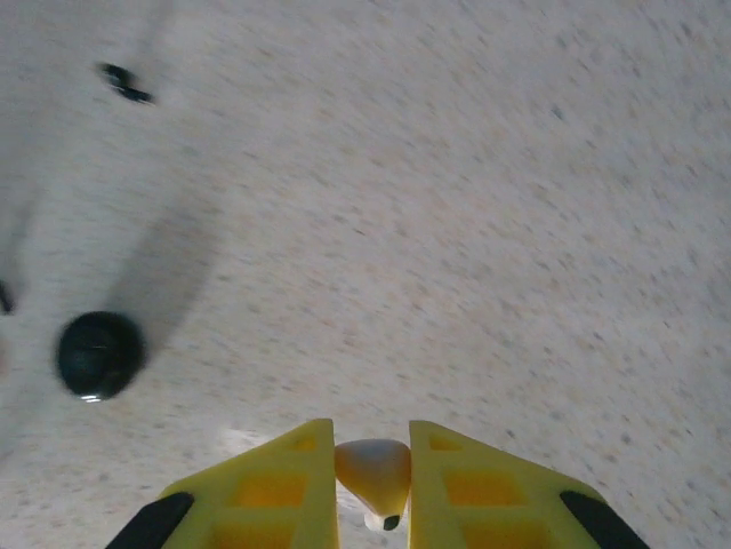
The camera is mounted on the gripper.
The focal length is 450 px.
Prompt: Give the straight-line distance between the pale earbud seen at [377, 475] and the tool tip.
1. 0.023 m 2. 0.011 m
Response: 2

